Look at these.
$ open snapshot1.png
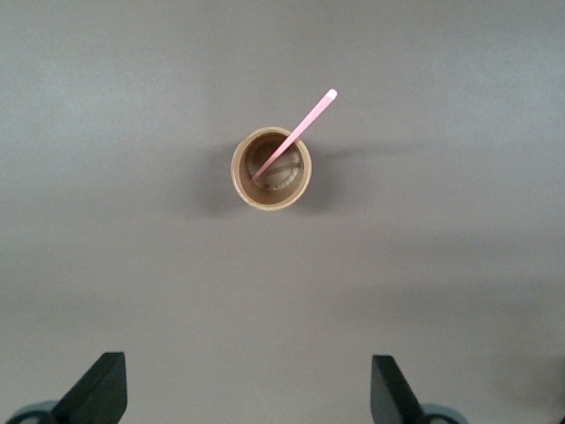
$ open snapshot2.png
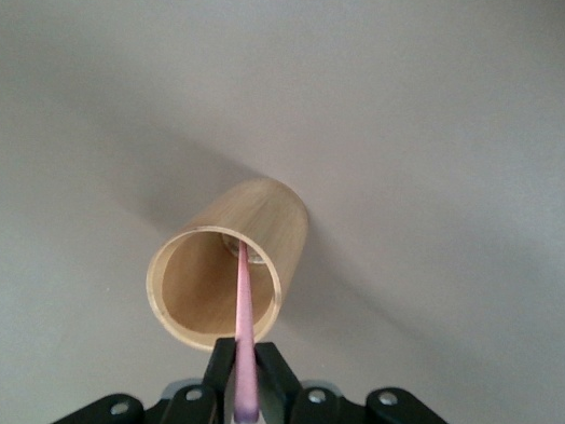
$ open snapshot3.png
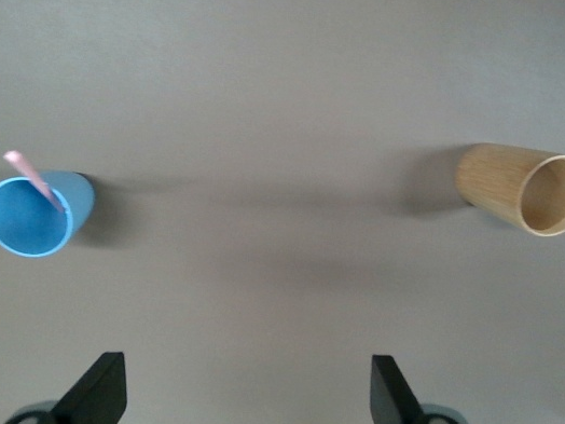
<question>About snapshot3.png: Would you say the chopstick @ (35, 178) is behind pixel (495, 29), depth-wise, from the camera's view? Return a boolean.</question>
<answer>False</answer>
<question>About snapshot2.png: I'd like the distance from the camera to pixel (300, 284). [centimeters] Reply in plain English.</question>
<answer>I'd estimate 36.3 centimeters.</answer>
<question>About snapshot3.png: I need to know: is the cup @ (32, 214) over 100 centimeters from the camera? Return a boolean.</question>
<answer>False</answer>
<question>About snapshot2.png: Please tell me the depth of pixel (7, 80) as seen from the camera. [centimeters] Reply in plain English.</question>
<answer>Approximately 35.8 centimeters.</answer>
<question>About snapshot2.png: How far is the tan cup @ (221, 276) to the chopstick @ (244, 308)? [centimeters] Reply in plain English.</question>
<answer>Somewhere around 13.5 centimeters.</answer>
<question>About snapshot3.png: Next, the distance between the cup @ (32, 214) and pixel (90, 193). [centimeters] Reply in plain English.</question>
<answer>6.3 centimeters or so.</answer>
